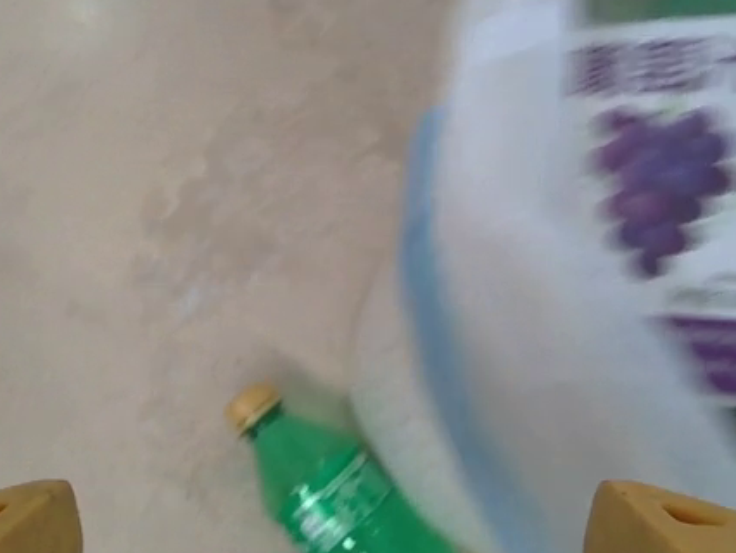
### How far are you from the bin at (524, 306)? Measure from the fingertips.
58 mm

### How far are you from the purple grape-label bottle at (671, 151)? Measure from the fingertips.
129 mm

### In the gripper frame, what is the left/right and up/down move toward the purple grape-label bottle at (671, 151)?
83 mm to the right / 22 mm up

